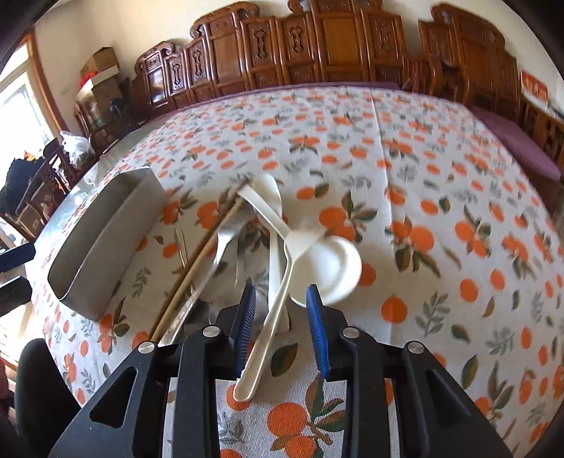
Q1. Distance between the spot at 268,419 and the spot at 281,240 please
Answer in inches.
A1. 5.4 in

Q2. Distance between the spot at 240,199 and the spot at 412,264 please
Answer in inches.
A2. 7.0 in

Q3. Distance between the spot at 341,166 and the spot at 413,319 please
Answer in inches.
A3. 7.4 in

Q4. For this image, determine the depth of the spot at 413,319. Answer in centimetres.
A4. 12.5 cm

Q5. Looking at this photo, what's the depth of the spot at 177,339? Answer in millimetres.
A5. 146 mm

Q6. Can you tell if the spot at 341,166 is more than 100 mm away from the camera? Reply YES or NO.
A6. YES

